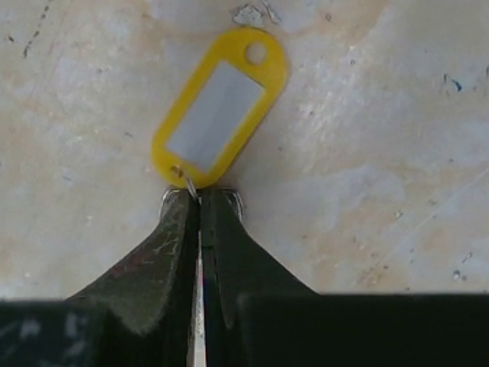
**Question:** What length does the small yellow plastic key tag at (234, 86) have in cm? Roughly is fine. Number only.
**Answer:** 5

**Question:** Would you mind estimating how wide the small yellow plastic key tag at (234, 86) is in cm? Roughly is fine. Number only.
**Answer:** 2

